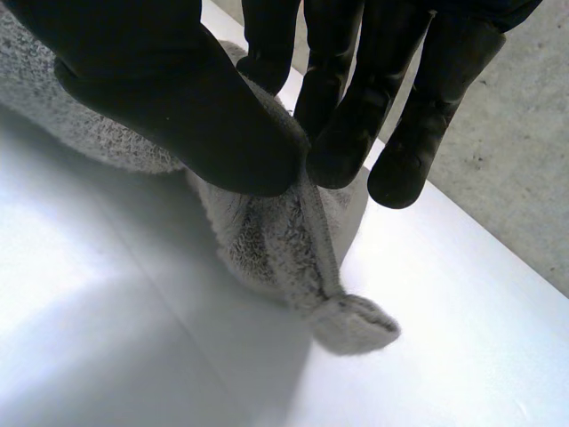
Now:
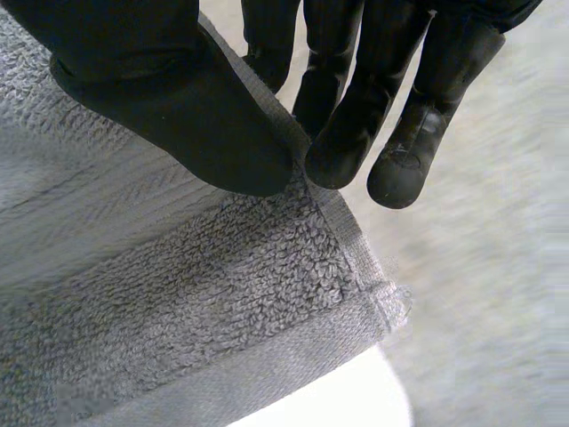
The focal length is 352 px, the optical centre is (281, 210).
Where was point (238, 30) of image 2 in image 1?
hidden
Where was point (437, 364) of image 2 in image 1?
out of view
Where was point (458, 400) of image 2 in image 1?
out of view
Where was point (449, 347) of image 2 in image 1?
out of view
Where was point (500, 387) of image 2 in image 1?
out of view
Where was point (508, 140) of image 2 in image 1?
out of view
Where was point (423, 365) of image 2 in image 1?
out of view
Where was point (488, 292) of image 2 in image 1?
out of view
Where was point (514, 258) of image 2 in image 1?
out of view
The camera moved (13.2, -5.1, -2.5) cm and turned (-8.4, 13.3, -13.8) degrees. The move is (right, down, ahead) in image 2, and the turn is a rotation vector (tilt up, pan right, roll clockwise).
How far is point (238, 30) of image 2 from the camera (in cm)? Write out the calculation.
In image 1: hidden, so can't triangulate
Depth ≈ 64.3 cm
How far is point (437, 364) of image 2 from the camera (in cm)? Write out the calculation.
In image 1: out of view, so can't triangulate
Depth ≈ 59.1 cm
